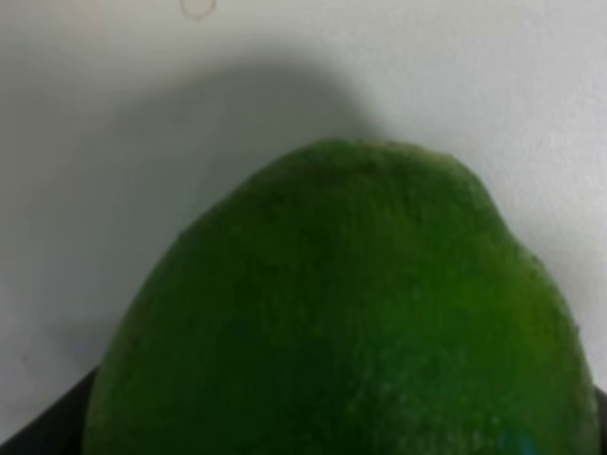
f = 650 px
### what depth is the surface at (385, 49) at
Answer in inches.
4.2

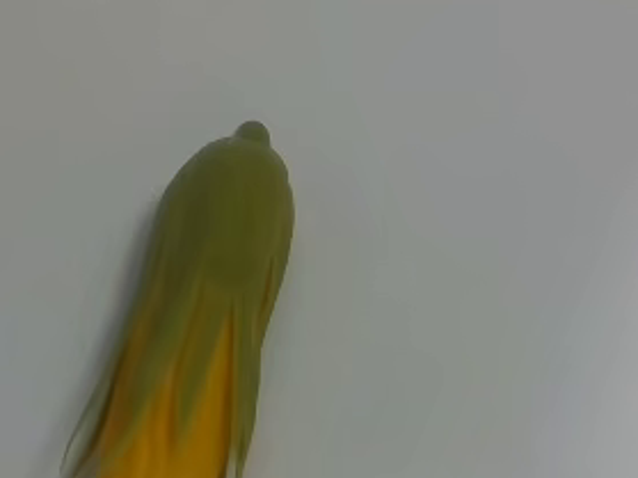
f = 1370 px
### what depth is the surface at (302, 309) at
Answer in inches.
19.5

